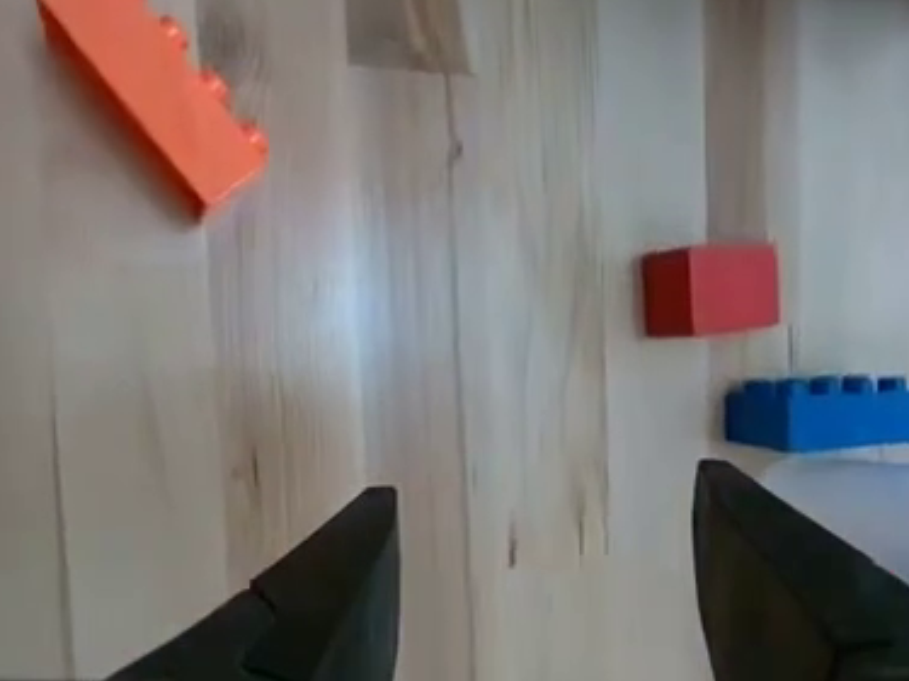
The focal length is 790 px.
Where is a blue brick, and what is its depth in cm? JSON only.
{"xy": [798, 413], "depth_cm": 26.6}
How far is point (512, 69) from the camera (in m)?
0.258
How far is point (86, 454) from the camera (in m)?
0.220
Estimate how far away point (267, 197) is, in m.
0.234
